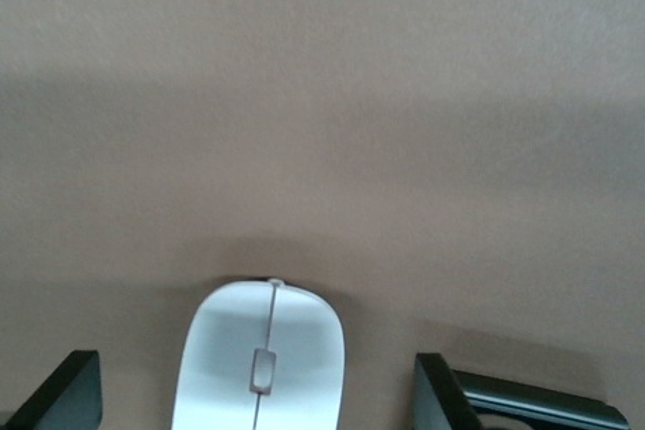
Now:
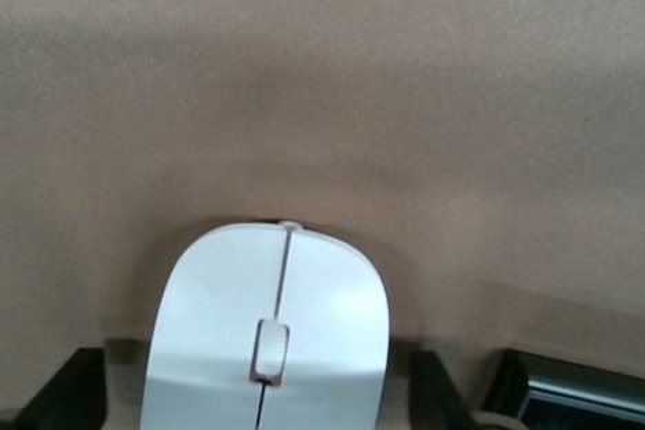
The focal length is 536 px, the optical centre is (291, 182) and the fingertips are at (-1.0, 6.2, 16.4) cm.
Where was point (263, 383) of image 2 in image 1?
[258, 393]
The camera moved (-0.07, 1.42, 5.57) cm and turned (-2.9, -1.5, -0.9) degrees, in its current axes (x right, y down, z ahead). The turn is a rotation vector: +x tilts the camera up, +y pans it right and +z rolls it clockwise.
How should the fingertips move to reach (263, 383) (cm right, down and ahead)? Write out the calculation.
Match in image 1: (258, 393)
Lens distortion: small
With the camera's turn undone = (258, 393) rotated by (2.9, 1.5, 0.9) degrees = (270, 362)
Parallax in y = 362 - 383 = -21 px
Pixels from centre = 362 - 182 = 180 px
Depth = (focal length * move down - pixels from centre * move ahead) / parallax = (536 * 1.42 - 180 * 5.57) / (-21) = (761.12 - 1002.6) / (-21) = -241.48 / (-21) = 11.5 cm
Right of the camera = (x - centre x) * depth / focal length = (263 - 291) * 11.5 / 536 = -0.6 cm
Down from the camera = (y - centre y) * depth / focal length = (383 - 182) * 11.5 / 536 = 4.3 cm
Offset = (right, down, depth) - fingertips = (-0.6, 4.3, 11.5) - (-1.0, 6.2, 16.4) = (0.4, -1.9, -4.9) cm
Between the fingers? no
